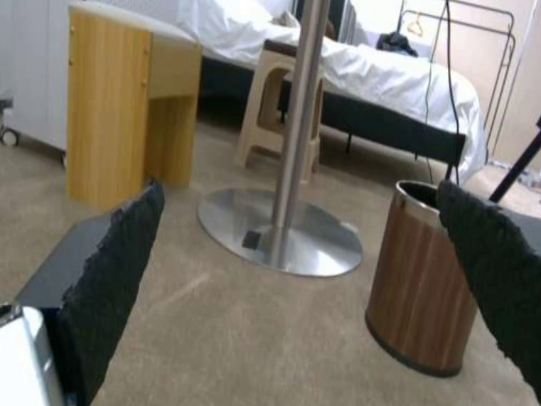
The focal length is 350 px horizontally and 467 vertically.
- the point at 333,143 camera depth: 2.75m
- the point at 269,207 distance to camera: 1.27m
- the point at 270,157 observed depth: 1.96m
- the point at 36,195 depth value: 0.98m
